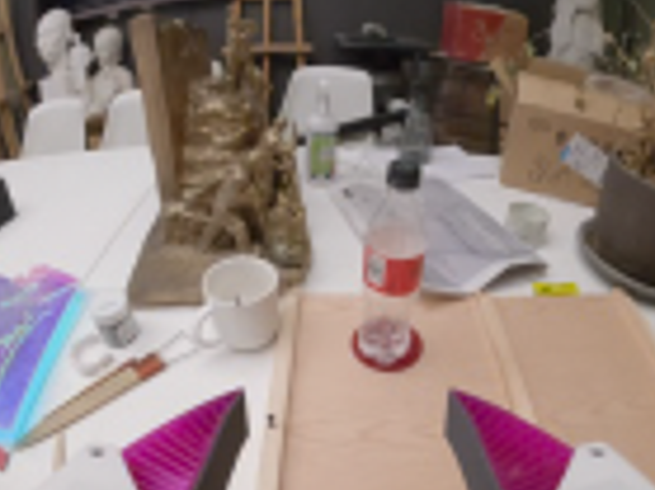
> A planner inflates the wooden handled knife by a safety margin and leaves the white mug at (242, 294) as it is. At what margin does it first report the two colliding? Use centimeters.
4.4
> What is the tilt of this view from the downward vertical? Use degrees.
56
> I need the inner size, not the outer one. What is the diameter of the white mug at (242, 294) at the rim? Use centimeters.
8.3
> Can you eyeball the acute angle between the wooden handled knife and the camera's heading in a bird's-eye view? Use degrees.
45
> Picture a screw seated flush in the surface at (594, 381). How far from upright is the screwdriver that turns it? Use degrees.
0
